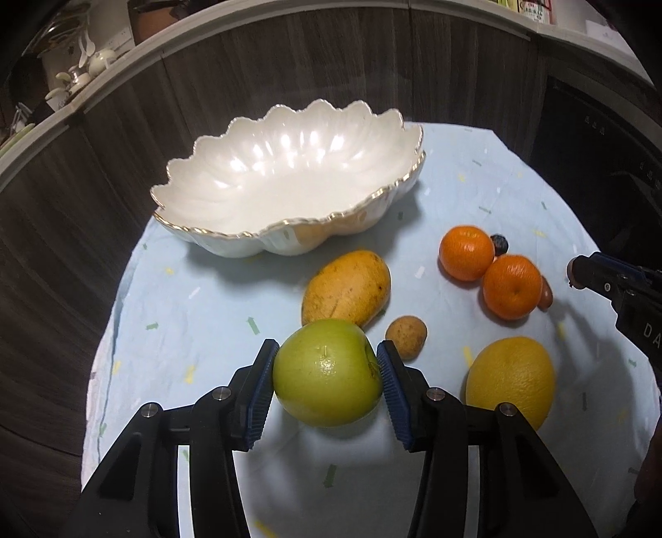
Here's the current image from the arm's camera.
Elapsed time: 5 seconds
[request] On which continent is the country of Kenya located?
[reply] Africa
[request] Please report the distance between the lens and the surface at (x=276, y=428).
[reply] 13.4 centimeters
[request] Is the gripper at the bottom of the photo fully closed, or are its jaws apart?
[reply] Its jaws are apart, around a fruit.
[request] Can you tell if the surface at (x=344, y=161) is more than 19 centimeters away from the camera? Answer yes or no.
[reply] Yes
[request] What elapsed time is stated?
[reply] 5 seconds
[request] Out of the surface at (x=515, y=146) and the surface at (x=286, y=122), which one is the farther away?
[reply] The surface at (x=515, y=146)
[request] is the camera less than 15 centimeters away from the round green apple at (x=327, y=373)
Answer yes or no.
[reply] Yes
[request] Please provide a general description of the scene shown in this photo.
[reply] A robotic gripper is positioned over a table covered with a light blue cloth, with a round green fruit between its jaws. Several other fruits and small brown items rest on the cloth near a large white scalloped bowl. Dark wood-grain cabinets and a pale countertop surround the table in the background.
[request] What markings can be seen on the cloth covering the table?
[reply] The cloth is marked with small scattered dashes in colours such as yellow and green.
